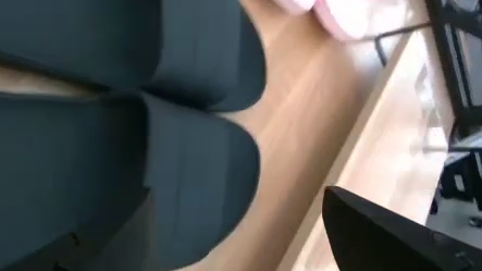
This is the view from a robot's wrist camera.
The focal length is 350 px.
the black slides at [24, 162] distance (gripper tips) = 11.1 cm
